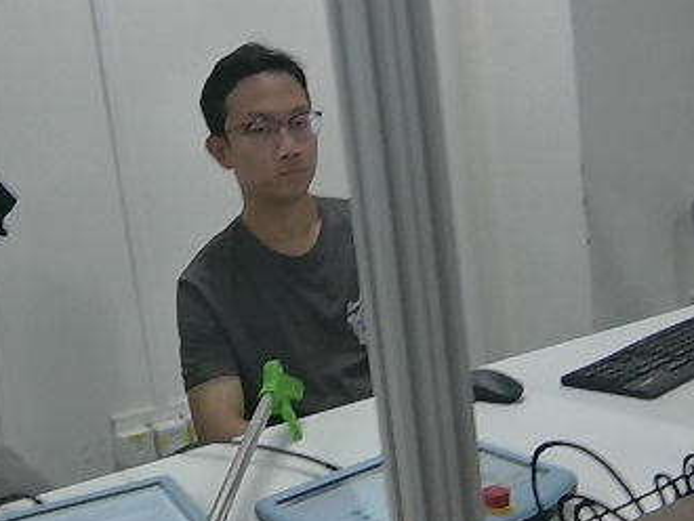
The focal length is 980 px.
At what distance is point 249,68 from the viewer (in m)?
1.276

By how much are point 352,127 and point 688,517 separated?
350 mm

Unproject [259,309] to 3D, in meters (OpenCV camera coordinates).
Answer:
(-0.123, 0.070, 1.370)

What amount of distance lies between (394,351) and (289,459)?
0.501 m

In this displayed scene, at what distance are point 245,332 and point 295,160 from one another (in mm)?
260

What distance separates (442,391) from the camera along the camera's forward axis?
1.911ft

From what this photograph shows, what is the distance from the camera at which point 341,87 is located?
543 millimetres

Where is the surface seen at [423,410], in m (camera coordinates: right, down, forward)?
(0.045, 0.089, 0.582)

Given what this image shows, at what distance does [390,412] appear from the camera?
0.584 m

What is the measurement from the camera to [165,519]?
920mm

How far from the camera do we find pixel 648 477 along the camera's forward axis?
937 mm

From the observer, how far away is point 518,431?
103.4cm

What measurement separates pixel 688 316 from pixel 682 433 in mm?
348

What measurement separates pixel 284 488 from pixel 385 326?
467 mm

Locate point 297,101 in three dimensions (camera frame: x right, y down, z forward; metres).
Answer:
(-0.065, -0.207, 1.276)

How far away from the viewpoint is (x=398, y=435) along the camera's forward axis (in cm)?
58.3

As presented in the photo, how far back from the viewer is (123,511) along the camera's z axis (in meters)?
0.937
